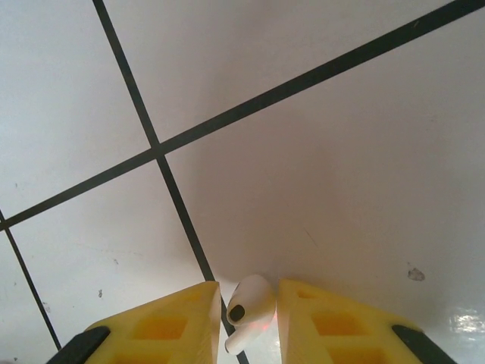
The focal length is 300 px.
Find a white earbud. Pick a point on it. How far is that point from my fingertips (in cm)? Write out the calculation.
Where the fingertips would meet: at (249, 295), depth ~ 9.3 cm
White earbud: at (254, 296), depth ~ 9.1 cm
Forward = object depth - fingertip depth = 9.1 - 9.3 = -0.2 cm
Right of the fingertips ~ 0.2 cm
Down from the fingertips ~ 0.0 cm
Distance = sqrt(forward**2 + right**2 + down**2) = sqrt((-0.2)**2 + 0.2**2 + 0.0**2) = 0.3 cm
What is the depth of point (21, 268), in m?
0.145
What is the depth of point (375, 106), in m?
0.074
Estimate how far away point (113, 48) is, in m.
0.100
